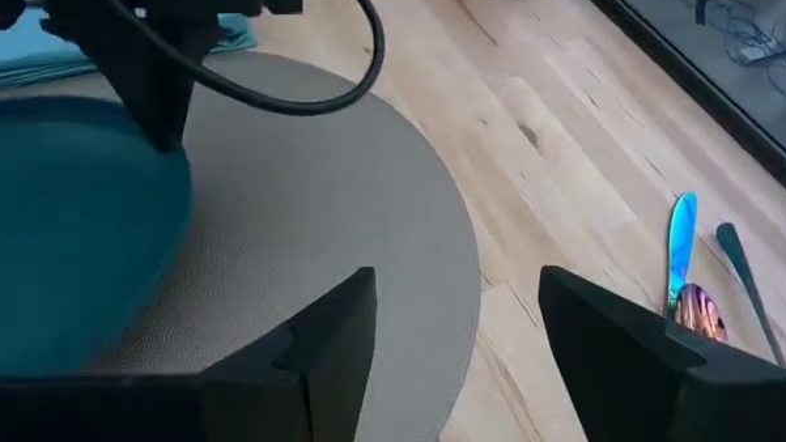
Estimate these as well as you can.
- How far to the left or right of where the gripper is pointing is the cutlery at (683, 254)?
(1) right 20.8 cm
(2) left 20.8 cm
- 1
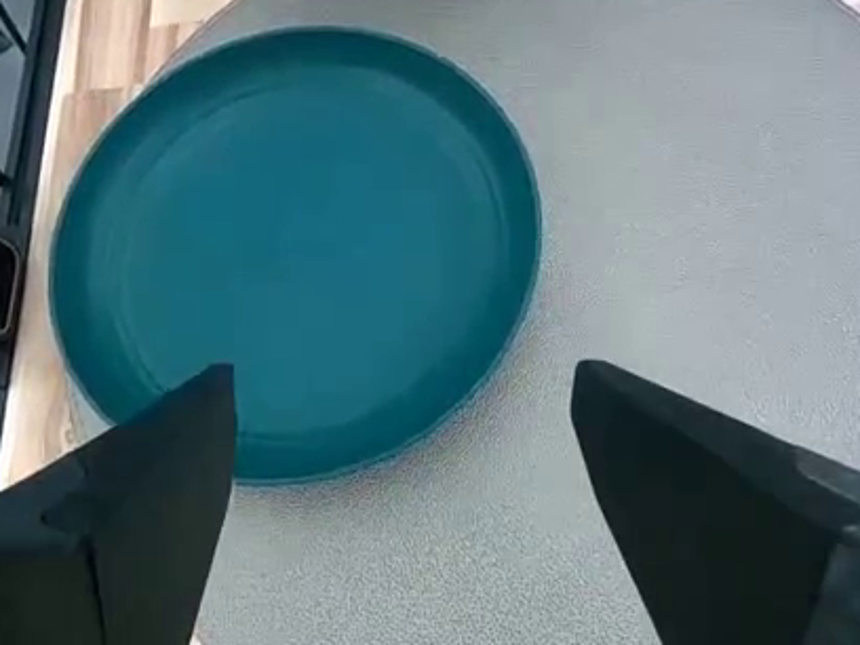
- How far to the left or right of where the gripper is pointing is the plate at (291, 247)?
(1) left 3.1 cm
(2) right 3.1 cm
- 1
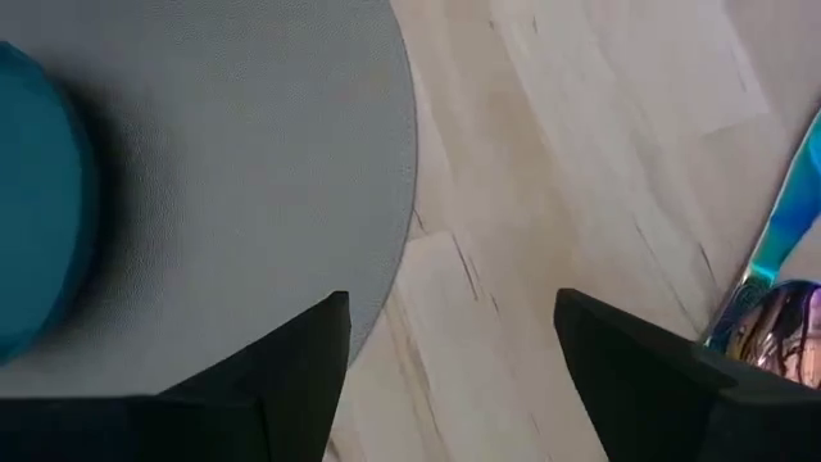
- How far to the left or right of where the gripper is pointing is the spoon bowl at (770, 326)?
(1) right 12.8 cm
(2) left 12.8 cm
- 1
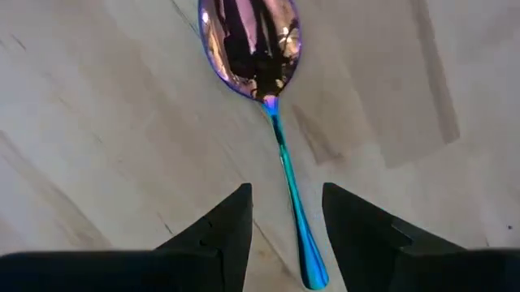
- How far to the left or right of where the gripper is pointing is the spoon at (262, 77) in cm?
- left 1.0 cm
